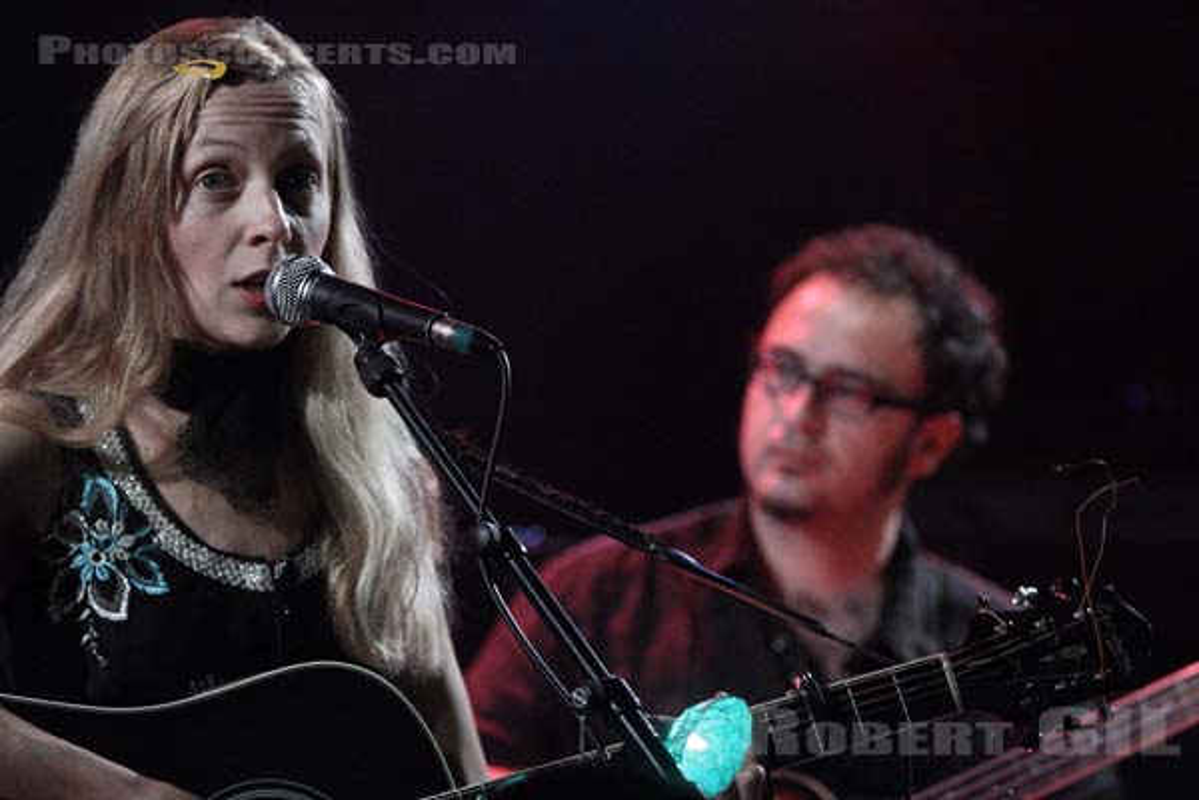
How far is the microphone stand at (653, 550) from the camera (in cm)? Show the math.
Edges: (450, 436), (880, 661)
True size across the view ≈ 31.6 cm
Size in the image = √((880 - 450)² + (661 - 436)²) = 485 px
Focal length ≈ 6230 px
Distance from the camera = focal length · true size / size in the image = 6230 · 31.6 / 485 = 405.9 cm
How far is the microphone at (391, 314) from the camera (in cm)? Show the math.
Edges: (264, 298), (500, 343)
True size across the view ≈ 15.3 cm
Size in the image = √((500 - 264)² + (343 - 298)²) = 240 px
Distance from the camera = focal length · true size / size in the image = 6230 · 15.3 / 240 = 397.2 cm
